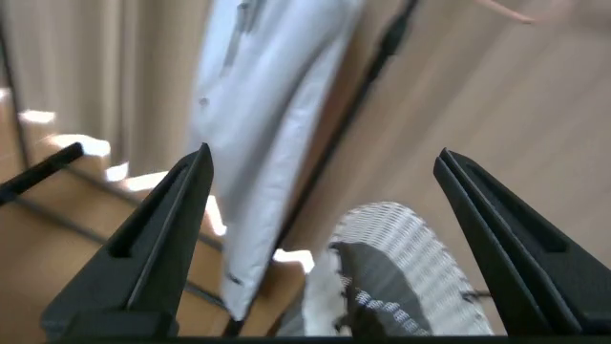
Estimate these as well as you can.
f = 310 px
(1) Depth of point 509,167 from the viewer?
Solution: 0.646 metres from the camera.
(2) What's farther from the viewpoint: point 556,129 or point 53,279?
Solution: Point 53,279, it's more distant.
(3) Give me the depth of point 377,248.
Solution: About 0.826 metres.
(4) Less than 1 metre from the camera: is that where point 473,86 is? Yes or no?
Solution: Yes.
(5) For this image, is the camera closer to point 467,99 or not, when compared with point 158,109? Yes or no?
Solution: Yes.
(6) Distance from point 158,109 to point 467,99?
Solution: Straight line: 0.758 metres.
